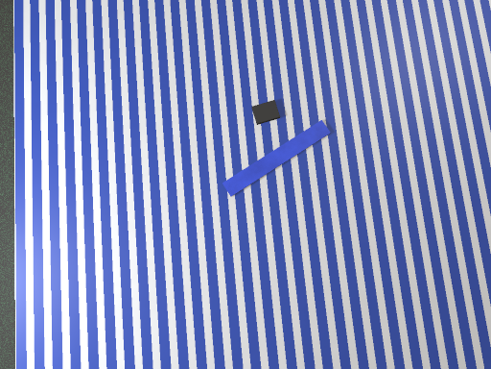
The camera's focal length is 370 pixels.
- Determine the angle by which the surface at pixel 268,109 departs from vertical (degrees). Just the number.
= 90
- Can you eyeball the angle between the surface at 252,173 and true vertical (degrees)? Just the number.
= 90
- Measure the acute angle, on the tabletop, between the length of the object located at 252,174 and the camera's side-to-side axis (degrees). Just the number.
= 33
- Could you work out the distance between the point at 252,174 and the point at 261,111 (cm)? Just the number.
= 13.5
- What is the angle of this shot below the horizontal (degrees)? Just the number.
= 82
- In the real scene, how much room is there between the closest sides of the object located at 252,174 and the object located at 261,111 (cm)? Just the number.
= 5.3
